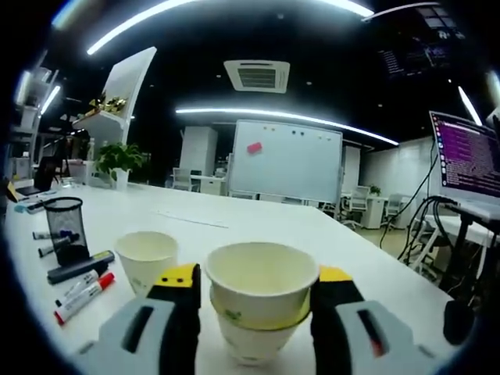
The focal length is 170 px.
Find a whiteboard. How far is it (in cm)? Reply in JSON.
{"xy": [298, 163], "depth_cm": 126.3}
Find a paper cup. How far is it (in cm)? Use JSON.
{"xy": [146, 253], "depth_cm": 14.0}
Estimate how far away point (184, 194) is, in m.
0.981
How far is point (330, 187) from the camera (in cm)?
124.3
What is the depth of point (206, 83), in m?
2.726
